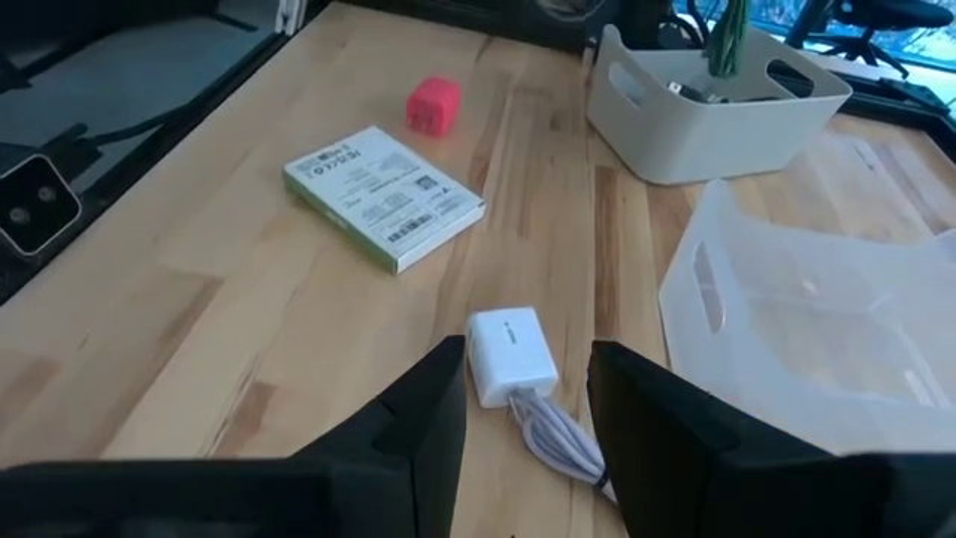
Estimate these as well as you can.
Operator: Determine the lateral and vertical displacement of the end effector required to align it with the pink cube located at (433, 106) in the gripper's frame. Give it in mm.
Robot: It's 55 mm left and 44 mm up in the gripper's frame.
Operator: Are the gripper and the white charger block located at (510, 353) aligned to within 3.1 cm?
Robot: No.
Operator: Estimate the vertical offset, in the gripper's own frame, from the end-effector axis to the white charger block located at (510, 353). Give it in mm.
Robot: Move 70 mm down.
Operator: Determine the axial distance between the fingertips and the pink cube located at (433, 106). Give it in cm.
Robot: That'd be 32.1 cm.
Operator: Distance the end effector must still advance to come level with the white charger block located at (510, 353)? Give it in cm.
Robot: About 12.2 cm along the axis.
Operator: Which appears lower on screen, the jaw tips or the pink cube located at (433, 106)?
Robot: The jaw tips are lower in the photo.
